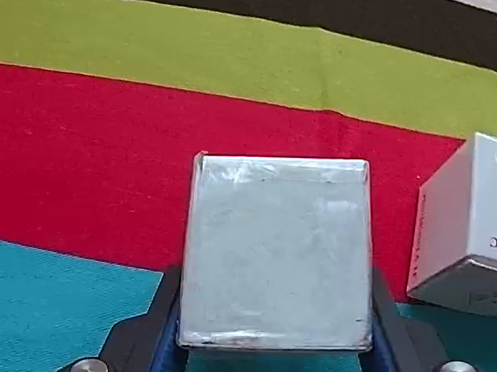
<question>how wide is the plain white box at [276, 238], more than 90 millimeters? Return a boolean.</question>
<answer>False</answer>
